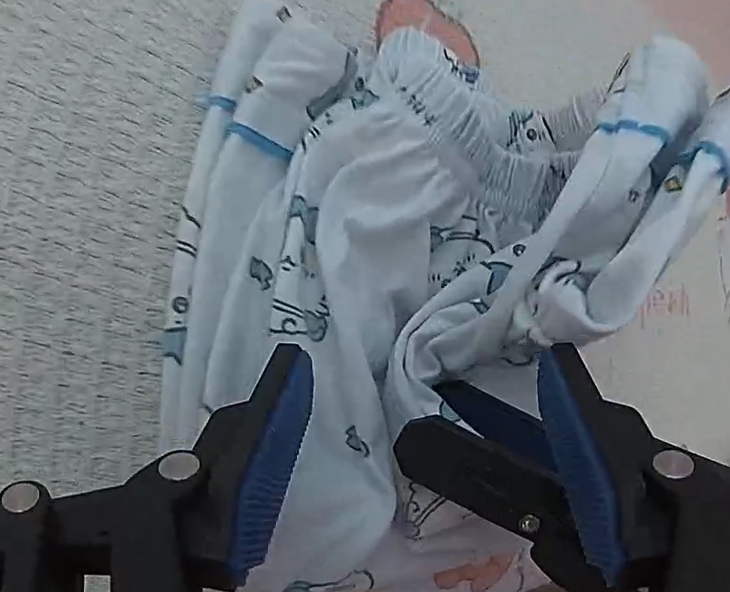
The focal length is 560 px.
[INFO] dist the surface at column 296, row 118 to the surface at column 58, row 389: 0.095 meters.
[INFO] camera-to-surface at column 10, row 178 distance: 0.112 meters.
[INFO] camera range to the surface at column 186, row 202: 0.140 meters.
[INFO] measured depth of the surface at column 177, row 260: 0.140 meters.
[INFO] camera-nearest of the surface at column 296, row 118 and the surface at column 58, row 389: The surface at column 58, row 389.
